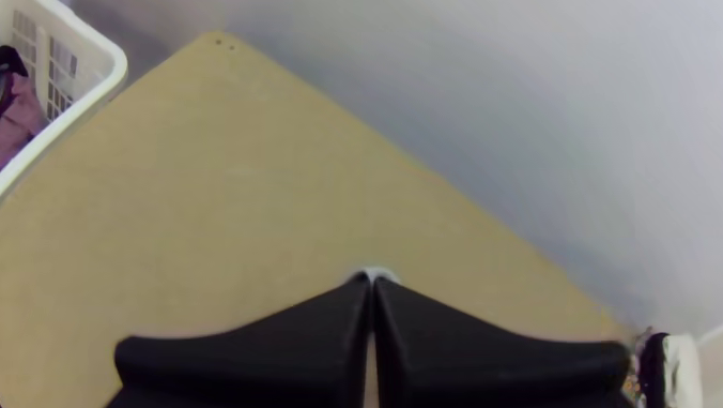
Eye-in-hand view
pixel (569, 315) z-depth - 52.1 centimeters
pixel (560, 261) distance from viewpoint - 67.4 centimeters
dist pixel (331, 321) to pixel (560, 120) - 53.0 centimeters
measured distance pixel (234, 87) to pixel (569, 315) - 59.9 centimeters
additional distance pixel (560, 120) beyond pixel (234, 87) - 8.3 centimeters
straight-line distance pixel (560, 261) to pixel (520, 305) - 28.2 centimeters
